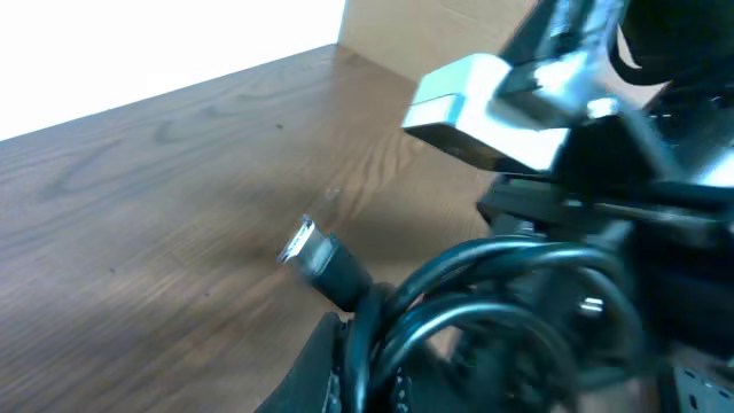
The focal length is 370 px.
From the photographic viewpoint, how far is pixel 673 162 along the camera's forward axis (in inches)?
4.34

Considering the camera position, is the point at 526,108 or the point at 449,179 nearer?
the point at 526,108

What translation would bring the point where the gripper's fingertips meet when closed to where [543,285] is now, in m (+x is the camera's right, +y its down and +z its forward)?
(0.056, -0.009, 0.022)

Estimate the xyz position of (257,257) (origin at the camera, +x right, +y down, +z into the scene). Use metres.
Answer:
(-0.115, 0.052, 0.382)

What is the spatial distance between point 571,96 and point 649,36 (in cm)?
8.0

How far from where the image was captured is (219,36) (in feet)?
1.969

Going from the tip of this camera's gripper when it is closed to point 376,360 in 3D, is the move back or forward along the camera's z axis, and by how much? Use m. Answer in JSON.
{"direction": "back", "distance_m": 0.021}

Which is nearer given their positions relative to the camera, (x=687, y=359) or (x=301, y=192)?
(x=687, y=359)

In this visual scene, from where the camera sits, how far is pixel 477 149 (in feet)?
0.382

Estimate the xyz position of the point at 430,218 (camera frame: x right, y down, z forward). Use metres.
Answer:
(0.083, 0.017, 0.509)

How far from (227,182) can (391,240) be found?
0.691ft

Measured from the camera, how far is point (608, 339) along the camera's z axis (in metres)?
0.122

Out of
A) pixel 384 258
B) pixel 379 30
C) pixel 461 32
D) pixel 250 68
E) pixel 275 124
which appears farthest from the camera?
pixel 379 30

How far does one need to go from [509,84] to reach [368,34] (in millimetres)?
847

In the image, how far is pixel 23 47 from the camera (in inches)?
15.16

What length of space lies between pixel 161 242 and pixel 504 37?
701 mm

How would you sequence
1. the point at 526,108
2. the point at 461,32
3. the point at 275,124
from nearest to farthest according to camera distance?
the point at 526,108 < the point at 275,124 < the point at 461,32

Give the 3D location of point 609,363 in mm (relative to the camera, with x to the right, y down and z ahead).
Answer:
(81, 53, 124)

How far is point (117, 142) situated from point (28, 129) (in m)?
0.088

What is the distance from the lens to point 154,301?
1.045ft

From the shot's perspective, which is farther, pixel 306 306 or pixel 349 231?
pixel 349 231

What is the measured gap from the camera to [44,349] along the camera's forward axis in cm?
27.0

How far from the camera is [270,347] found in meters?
0.318

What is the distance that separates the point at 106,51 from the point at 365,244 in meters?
0.401

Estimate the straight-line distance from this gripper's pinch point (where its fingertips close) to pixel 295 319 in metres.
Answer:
0.266

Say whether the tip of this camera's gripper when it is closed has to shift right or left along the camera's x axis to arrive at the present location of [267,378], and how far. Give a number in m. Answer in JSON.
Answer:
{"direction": "left", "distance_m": 0.082}

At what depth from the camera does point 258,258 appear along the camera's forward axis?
15.01 inches
